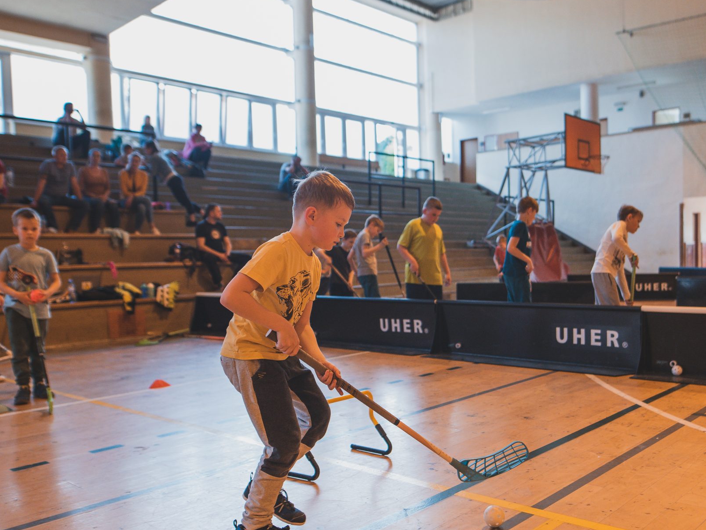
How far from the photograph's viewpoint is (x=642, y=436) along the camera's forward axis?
4.24m

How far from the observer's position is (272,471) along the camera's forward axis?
9.40ft

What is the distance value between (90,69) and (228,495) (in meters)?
16.0

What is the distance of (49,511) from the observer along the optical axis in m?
3.63

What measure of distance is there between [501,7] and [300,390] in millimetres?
22356

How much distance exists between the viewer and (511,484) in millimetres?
3539

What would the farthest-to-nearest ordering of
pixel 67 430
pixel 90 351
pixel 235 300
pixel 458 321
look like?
pixel 90 351
pixel 458 321
pixel 67 430
pixel 235 300

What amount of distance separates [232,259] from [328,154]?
41.2ft

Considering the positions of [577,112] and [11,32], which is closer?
[11,32]

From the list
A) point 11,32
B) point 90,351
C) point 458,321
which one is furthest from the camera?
point 11,32

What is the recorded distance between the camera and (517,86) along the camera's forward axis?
22.2m

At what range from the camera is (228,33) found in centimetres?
2171

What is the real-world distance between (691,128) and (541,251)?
32.7 ft

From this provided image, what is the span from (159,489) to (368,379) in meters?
3.15

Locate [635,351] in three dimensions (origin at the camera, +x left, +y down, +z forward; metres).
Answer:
(-2.85, 0.87, 6.20)

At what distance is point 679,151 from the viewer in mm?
17369

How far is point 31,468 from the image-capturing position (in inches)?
175

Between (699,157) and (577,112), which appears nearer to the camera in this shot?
(699,157)

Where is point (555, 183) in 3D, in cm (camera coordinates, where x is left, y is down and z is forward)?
(-680, -272, 2117)

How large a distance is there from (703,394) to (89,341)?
904 cm

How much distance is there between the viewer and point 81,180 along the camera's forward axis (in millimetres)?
12250

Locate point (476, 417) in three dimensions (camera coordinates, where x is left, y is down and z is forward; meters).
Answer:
(-0.97, 1.21, 4.98)

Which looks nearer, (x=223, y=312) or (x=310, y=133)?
(x=223, y=312)
